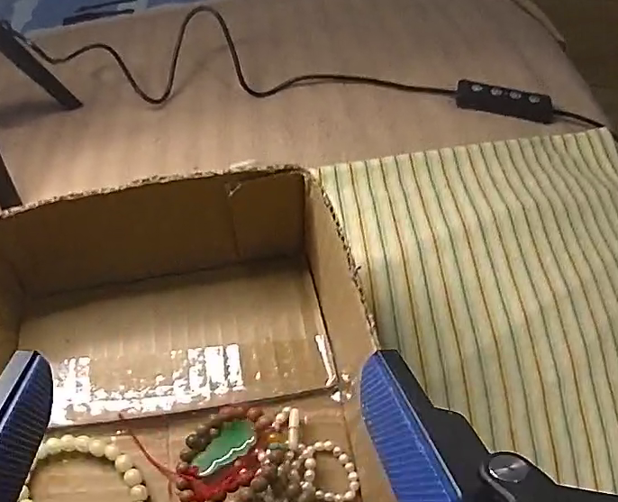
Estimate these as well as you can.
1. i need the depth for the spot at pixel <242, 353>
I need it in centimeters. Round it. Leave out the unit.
25
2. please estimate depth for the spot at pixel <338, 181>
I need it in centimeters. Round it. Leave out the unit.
32
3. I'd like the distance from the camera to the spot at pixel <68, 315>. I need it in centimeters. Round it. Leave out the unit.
26
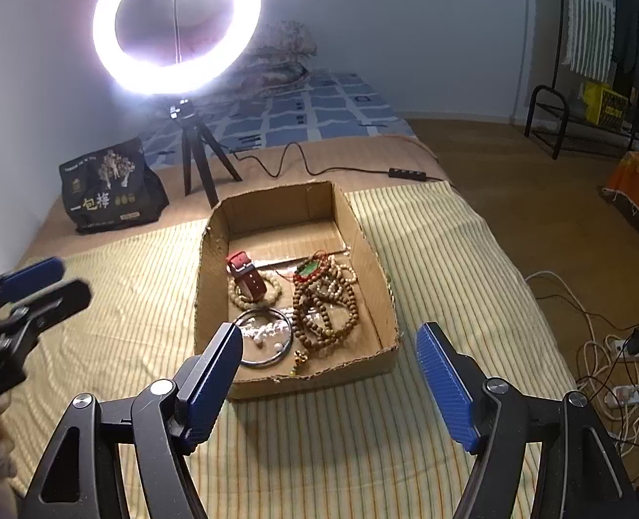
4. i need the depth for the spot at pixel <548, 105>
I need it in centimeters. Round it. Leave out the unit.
126
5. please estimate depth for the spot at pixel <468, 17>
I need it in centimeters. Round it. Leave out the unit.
115
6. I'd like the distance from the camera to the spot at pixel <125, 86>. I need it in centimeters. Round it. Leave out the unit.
33
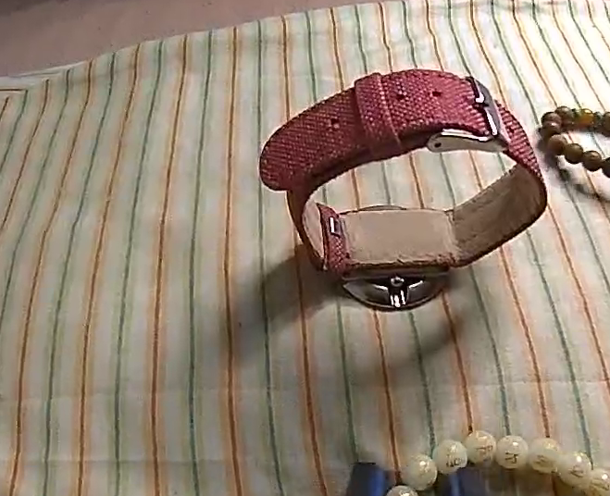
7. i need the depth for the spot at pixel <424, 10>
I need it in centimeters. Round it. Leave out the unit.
22
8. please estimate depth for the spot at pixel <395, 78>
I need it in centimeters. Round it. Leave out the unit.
11
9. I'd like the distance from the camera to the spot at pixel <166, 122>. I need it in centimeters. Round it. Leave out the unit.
18
